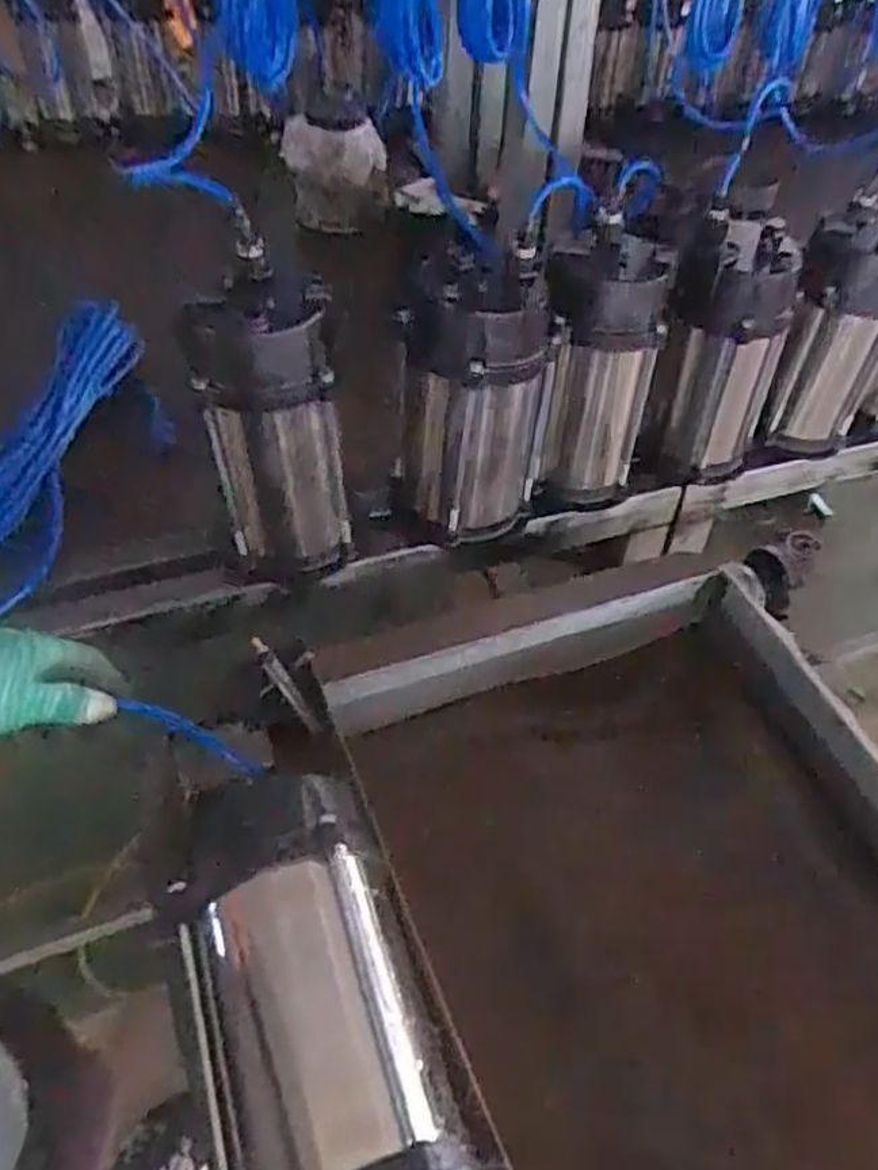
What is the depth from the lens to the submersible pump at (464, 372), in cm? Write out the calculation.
Edges: (458, 238), (450, 543)
Actual size across the view ~ 28.8 cm
Size in pixels = sqrt((458 - 450)**2 + (543 - 238)**2) = 305 px
Focal length ~ 850 px
Depth = focal length * actual size / size in pixels = 850 * 28.8 / 305 = 80.3 cm
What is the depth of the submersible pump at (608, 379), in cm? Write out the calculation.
Edges: (617, 219), (567, 506)
Actual size across the view ~ 29.4 cm
Size in pixels = sqrt((617 - 567)**2 + (506 - 219)**2) = 291 px
Depth = focal length * actual size / size in pixels = 850 * 29.4 / 291 = 85.9 cm
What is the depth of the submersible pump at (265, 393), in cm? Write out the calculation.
Edges: (248, 257), (278, 577)
Actual size across the view ~ 27.8 cm
Size in pixels = sqrt((278 - 248)**2 + (577 - 257)**2) = 321 px
Depth = focal length * actual size / size in pixels = 850 * 27.8 / 321 = 73.6 cm
